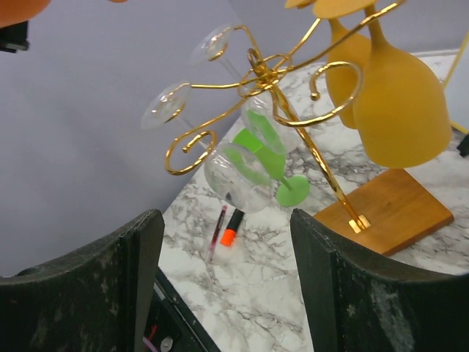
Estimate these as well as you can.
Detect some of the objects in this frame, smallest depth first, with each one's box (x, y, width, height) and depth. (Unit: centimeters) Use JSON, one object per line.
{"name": "yellow wine glass", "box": [353, 21, 98, 147], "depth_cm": 25.2}
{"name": "clear wine glass", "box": [141, 81, 52, 48], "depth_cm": 28.9}
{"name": "clear wine glass", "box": [189, 23, 53, 58], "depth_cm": 32.9}
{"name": "yellow wine glass", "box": [325, 18, 47, 110], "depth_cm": 33.2}
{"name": "clear wine glass", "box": [204, 143, 69, 70], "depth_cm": 34.0}
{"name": "clear wine glass", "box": [241, 92, 61, 62], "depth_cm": 36.7}
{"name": "orange highlighter", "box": [220, 209, 24, 37], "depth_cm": 61.1}
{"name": "red pen", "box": [205, 205, 22, 58], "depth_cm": 63.8}

